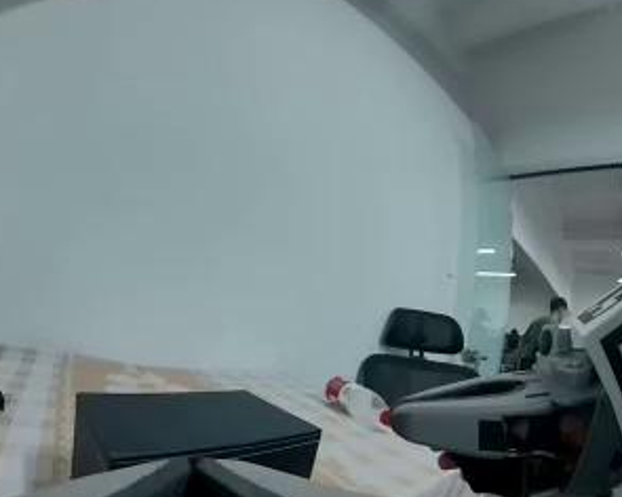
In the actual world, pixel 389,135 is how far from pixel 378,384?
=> 1051 mm
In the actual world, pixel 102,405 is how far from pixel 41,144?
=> 684 mm
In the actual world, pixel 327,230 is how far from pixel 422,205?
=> 700 mm
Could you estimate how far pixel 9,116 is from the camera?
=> 503 mm
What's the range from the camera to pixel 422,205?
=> 1641 mm
